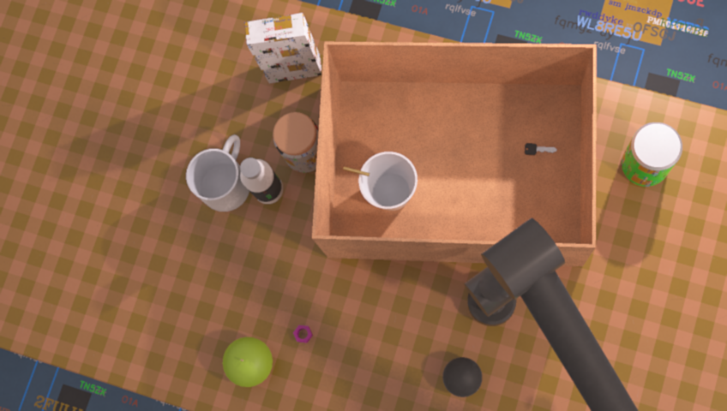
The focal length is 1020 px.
The can at <651, 154> sits 151 cm from the camera.
The cup at <388, 181> sits 164 cm from the camera.
The mug at <218, 177> sits 168 cm from the camera.
The key at <535, 149> sits 163 cm from the camera.
